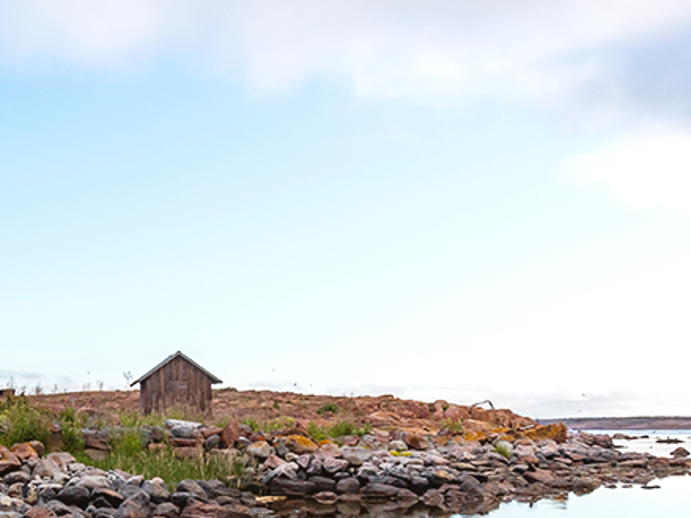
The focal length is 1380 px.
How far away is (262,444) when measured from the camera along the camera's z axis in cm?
2635

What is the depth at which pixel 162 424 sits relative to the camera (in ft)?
82.5

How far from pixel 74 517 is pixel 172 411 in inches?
793

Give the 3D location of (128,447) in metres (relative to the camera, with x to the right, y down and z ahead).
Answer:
(-3.33, 2.92, 21.29)

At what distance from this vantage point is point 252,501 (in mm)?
20144

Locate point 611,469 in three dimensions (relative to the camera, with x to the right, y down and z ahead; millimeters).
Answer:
(5984, 5121, 36059)

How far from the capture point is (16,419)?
68.8 feet

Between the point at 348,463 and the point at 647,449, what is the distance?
104 ft

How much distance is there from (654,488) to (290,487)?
9965 millimetres

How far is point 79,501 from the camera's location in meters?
16.1

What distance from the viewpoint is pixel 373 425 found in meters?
39.2

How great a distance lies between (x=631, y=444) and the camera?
64.9m

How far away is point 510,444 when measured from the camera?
38083 mm

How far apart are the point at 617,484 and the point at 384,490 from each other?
9226 mm

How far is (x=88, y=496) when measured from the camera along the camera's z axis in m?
16.3

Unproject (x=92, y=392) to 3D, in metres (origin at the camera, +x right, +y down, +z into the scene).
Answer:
(-10.08, 5.38, 55.13)
